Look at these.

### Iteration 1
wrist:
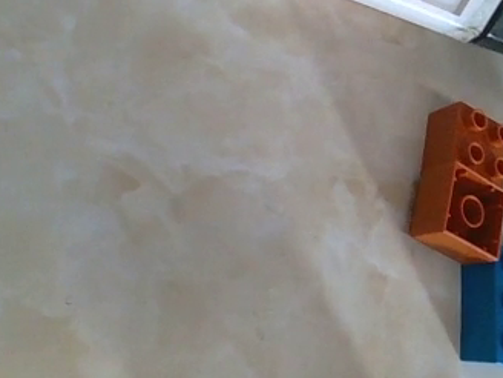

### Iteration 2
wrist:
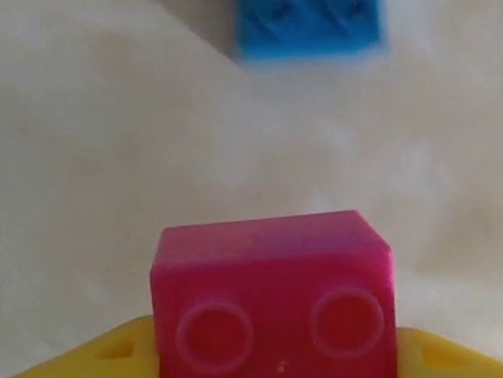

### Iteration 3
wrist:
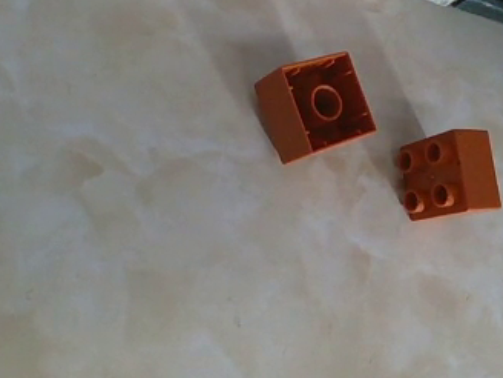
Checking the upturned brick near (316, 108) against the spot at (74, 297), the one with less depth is the spot at (74, 297).
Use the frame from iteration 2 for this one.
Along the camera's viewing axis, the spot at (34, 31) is 0.141 m out.
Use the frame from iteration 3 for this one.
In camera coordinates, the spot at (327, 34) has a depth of 0.244 m.
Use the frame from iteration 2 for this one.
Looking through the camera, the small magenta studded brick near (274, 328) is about 0.076 m away.
